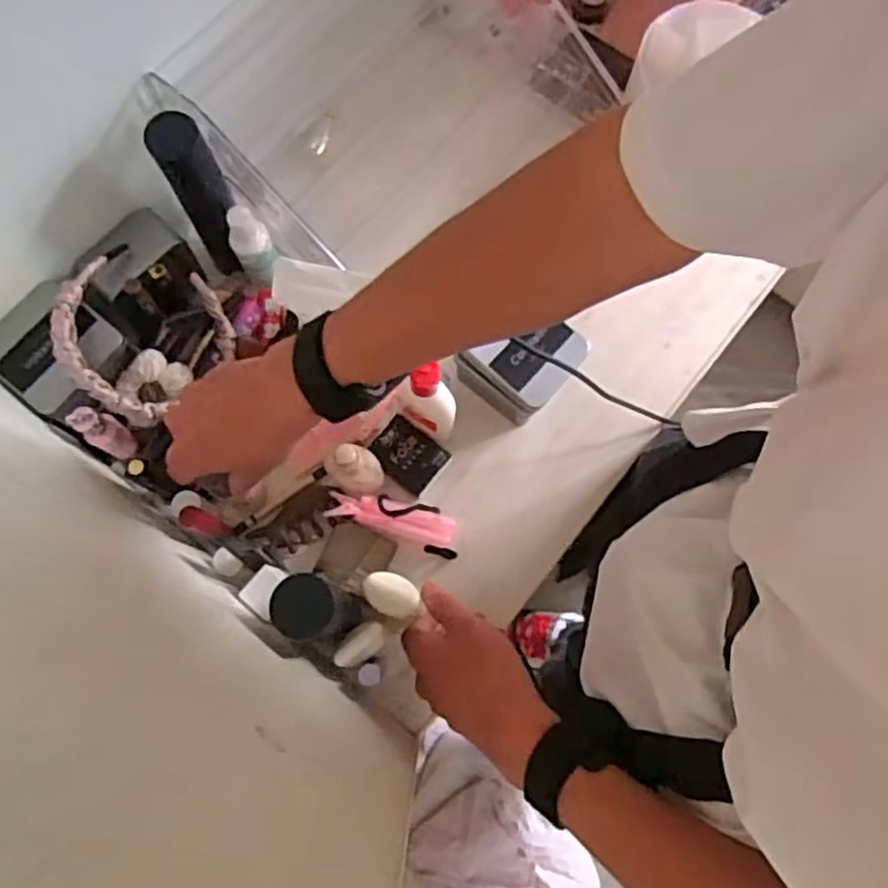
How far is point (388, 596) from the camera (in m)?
0.49
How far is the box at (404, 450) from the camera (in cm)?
63.4
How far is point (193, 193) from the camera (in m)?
0.58
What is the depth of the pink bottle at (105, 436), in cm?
57.7
